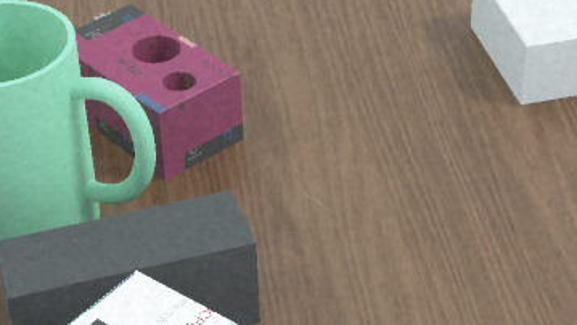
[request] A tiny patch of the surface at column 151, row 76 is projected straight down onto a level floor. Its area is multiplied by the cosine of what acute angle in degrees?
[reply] around 0°
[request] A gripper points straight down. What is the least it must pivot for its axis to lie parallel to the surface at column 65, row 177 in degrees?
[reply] around 0°
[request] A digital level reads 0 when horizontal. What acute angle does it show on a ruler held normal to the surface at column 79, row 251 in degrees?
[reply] around 90°
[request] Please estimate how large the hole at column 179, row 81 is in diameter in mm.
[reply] around 18 millimeters
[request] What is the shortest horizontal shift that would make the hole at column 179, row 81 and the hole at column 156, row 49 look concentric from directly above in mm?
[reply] around 34 millimeters
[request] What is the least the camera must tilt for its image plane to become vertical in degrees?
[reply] around 37°
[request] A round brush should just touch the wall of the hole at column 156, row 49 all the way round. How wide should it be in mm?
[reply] around 26 millimeters
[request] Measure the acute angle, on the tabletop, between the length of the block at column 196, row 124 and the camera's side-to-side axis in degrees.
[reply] around 48°
